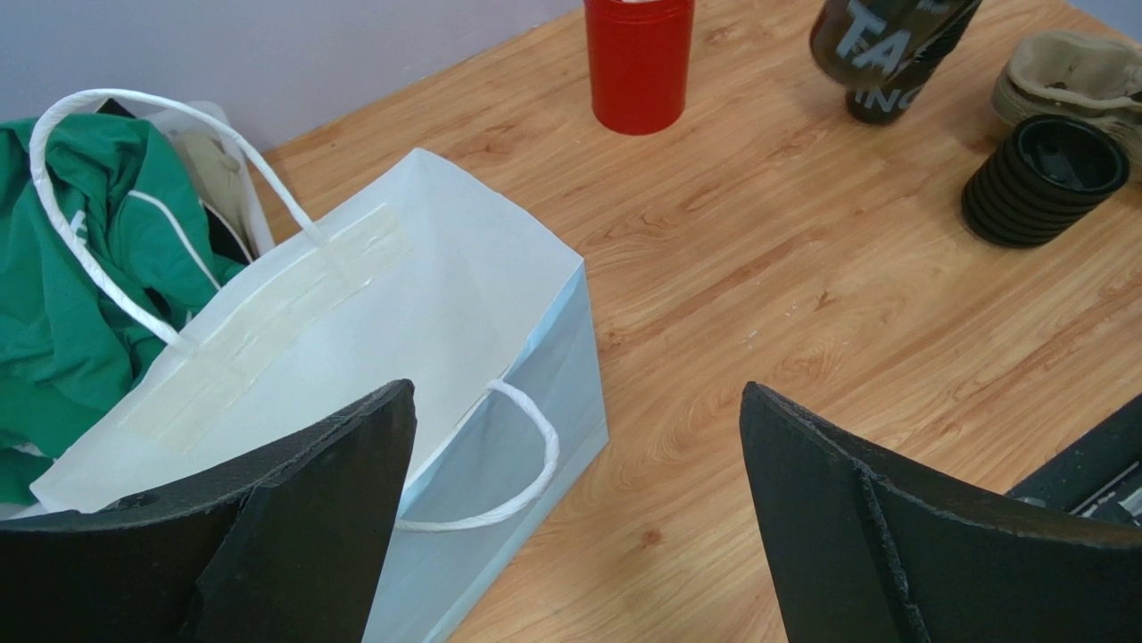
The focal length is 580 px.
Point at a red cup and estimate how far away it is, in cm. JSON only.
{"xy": [636, 29], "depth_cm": 52.4}
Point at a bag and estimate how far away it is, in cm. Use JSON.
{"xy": [422, 288], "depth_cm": 34.7}
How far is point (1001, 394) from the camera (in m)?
0.475
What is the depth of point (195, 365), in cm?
25.8
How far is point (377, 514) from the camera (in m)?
0.122
